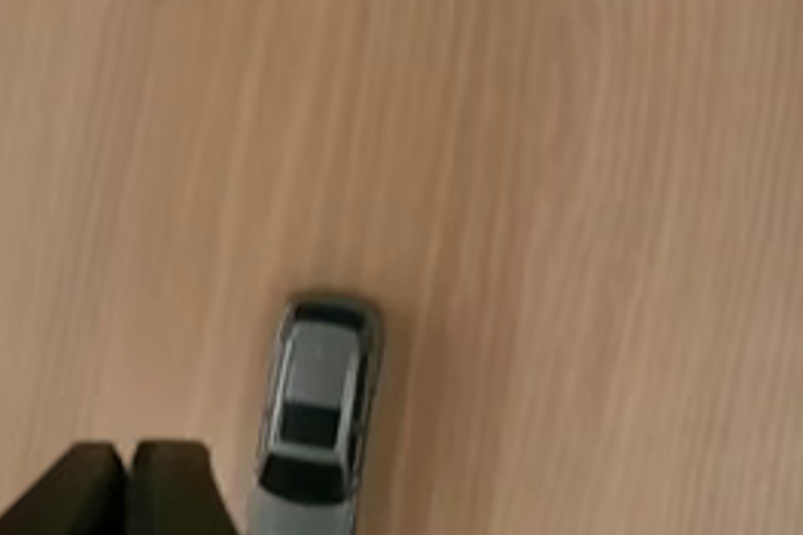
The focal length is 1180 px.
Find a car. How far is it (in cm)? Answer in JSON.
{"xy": [302, 503], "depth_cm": 28.2}
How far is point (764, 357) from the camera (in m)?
0.293
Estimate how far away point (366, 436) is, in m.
0.285
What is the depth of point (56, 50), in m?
0.316
